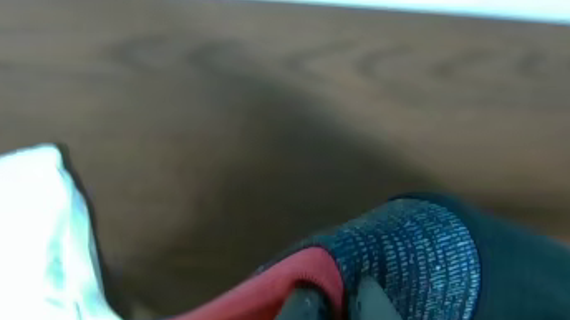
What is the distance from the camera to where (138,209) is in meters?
0.549

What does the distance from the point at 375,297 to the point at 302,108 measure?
0.557 meters

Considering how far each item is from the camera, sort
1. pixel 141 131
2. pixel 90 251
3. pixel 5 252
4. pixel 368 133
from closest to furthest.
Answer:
1. pixel 5 252
2. pixel 90 251
3. pixel 141 131
4. pixel 368 133

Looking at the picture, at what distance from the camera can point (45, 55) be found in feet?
1.992

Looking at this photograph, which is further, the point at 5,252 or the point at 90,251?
the point at 90,251

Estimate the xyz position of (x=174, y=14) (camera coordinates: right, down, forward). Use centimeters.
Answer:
(-13.4, -17.9, 66.1)

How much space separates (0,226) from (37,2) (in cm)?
29.4

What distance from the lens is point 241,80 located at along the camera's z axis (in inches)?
25.01

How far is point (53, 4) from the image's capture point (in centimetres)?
63.9

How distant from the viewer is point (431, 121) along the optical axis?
0.654m

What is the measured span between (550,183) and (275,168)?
0.343m

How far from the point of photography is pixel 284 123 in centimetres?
61.9

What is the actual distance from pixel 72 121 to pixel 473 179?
451mm

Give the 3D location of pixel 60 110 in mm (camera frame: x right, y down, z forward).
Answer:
(-232, -53, 582)

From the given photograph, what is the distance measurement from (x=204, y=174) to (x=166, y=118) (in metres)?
0.078

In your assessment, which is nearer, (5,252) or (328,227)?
(5,252)

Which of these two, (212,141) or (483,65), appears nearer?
(212,141)

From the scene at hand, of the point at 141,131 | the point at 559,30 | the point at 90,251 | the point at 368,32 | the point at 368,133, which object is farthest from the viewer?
the point at 559,30

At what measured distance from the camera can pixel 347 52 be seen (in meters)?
0.679

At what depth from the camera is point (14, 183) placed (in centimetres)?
49.6

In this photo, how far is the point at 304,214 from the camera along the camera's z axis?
0.575 m

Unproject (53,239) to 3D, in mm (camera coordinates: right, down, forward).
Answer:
(-193, 66, 482)

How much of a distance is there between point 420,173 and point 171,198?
0.277 meters
